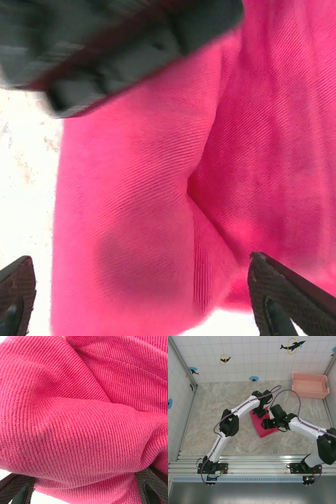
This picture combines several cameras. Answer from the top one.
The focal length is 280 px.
**How far must I push the gripper forward so the fingertips line up with the pants seen at [147, 231]?
(A) 2.5 cm (B) 3.6 cm**
(A) 2.5 cm

**What lateral offset do the fingertips have to make up to be aligned with the pants seen at [147, 231]?**
0.3 cm to the right

